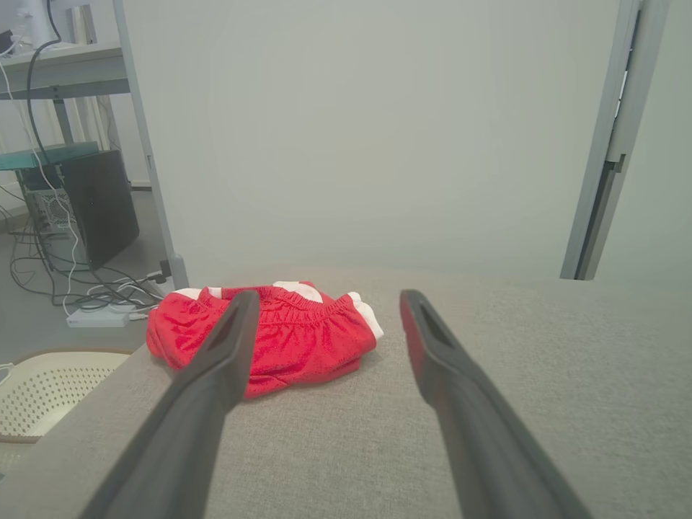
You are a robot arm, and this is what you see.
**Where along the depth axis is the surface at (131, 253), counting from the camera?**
About 174.1 cm.

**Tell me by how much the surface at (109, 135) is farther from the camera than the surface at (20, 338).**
About 178.2 cm.

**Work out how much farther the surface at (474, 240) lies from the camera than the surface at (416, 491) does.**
About 56.2 cm.

